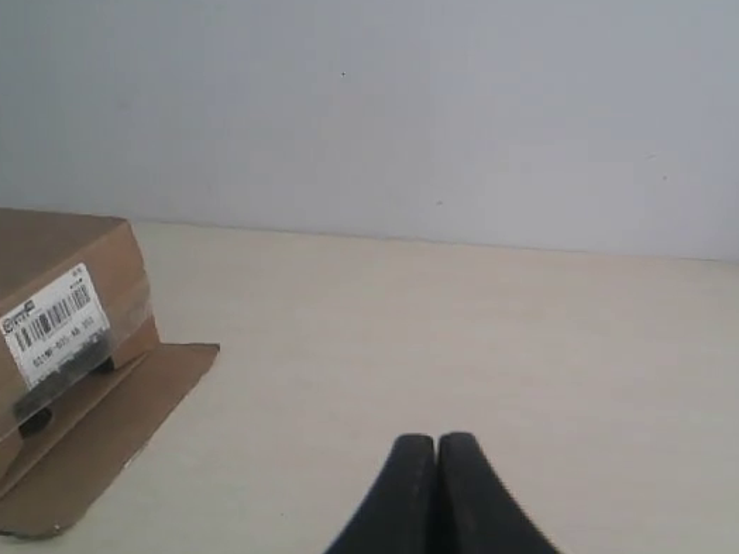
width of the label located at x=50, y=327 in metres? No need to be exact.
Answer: 0.04 metres
